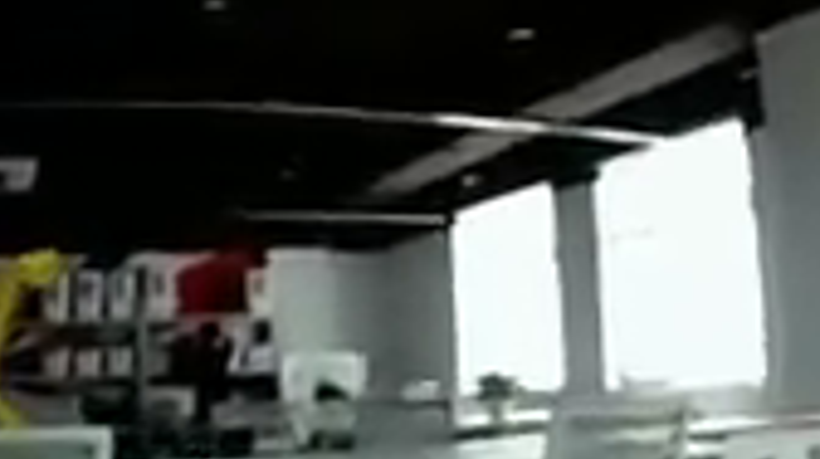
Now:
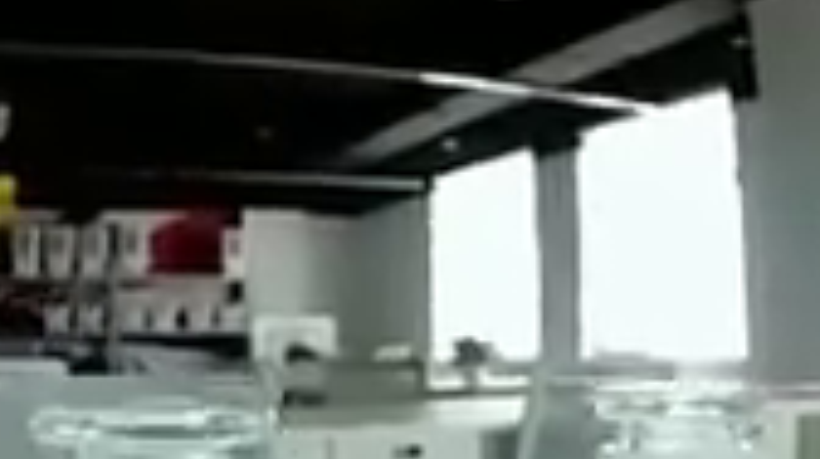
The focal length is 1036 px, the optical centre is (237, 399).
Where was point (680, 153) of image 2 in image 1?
[694, 181]
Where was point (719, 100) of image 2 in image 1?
[731, 128]
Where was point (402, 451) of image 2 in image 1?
out of view
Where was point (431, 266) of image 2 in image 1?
[455, 300]
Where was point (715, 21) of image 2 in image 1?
[723, 54]
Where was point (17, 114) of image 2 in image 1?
[44, 166]
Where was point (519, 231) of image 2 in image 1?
[540, 263]
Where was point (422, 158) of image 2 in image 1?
[442, 194]
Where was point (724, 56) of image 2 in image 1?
[733, 87]
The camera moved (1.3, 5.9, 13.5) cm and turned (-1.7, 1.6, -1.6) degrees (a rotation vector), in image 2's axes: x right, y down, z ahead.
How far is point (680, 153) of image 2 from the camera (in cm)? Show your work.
Match in image 1: (694, 181)
Lens distortion: too large to triangulate
Depth ~ 477.8 cm
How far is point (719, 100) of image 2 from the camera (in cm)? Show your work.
Match in image 1: (731, 128)
Lens distortion: too large to triangulate
Depth ~ 452.1 cm
